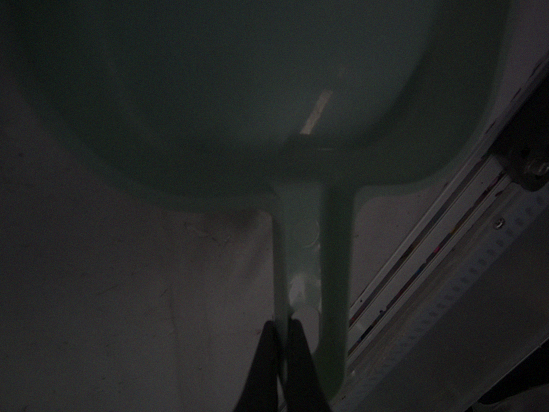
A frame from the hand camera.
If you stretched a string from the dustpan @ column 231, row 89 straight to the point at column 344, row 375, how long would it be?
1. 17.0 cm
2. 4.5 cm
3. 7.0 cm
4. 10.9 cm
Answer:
4. 10.9 cm
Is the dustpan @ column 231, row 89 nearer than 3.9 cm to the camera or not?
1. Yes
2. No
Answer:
2. No
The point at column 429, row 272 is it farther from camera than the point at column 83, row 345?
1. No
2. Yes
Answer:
2. Yes
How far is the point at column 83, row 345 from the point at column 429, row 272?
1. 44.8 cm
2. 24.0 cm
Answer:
2. 24.0 cm
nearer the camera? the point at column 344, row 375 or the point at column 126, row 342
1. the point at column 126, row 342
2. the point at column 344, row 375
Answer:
2. the point at column 344, row 375
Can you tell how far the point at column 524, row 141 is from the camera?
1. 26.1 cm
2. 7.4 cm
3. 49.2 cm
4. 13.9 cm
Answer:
4. 13.9 cm
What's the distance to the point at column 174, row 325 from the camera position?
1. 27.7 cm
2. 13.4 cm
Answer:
2. 13.4 cm
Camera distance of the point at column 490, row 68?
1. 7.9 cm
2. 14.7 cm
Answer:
1. 7.9 cm
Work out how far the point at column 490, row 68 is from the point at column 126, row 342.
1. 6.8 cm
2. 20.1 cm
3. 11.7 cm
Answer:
2. 20.1 cm
